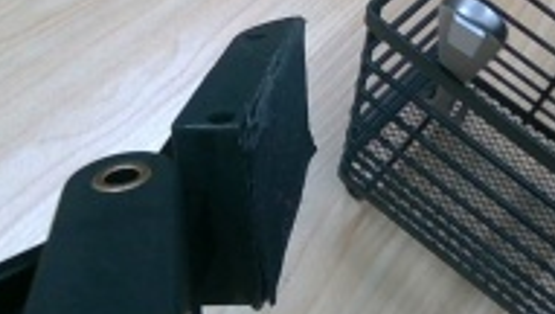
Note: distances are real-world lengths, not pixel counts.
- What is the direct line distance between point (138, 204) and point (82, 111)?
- 24.2 cm
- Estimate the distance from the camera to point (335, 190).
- 28.6 cm
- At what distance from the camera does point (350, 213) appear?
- 28.1 cm
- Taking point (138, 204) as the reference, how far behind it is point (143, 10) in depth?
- 25.8 cm
